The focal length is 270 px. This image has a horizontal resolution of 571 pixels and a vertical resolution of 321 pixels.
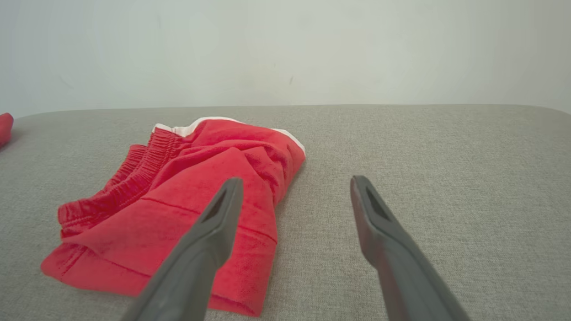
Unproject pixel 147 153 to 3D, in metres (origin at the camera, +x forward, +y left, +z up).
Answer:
(0.243, 0.118, 0.006)

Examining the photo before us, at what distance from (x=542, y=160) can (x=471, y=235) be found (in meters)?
0.155

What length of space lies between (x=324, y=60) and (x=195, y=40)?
0.280 metres

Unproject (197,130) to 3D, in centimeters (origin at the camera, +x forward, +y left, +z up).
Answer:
(25.4, 7.9, 2.7)

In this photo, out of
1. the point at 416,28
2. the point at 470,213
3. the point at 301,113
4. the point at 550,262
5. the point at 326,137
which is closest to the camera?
the point at 550,262

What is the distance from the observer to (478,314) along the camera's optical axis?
0.144 meters

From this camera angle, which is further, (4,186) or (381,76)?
(381,76)

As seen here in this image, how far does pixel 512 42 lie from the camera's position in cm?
48.1

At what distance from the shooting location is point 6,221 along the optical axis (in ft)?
0.827

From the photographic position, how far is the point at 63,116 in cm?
51.1

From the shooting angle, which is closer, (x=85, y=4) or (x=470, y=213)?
(x=470, y=213)

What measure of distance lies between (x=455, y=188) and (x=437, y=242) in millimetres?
71

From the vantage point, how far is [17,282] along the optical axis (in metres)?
0.199

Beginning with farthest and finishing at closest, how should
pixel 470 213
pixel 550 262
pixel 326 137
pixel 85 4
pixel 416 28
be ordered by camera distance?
pixel 85 4 > pixel 416 28 > pixel 326 137 > pixel 470 213 > pixel 550 262

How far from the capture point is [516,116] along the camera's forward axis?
359mm

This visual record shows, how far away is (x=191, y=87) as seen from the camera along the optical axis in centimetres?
66.3

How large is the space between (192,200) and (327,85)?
1.589ft

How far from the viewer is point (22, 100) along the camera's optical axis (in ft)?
2.573

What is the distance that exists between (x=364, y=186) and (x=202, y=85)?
62.5 centimetres

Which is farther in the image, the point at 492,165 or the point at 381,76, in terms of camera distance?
the point at 381,76

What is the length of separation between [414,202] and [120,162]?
309mm

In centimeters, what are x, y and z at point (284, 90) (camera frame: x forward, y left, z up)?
(62.1, 0.1, 15.8)

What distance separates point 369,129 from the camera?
338mm
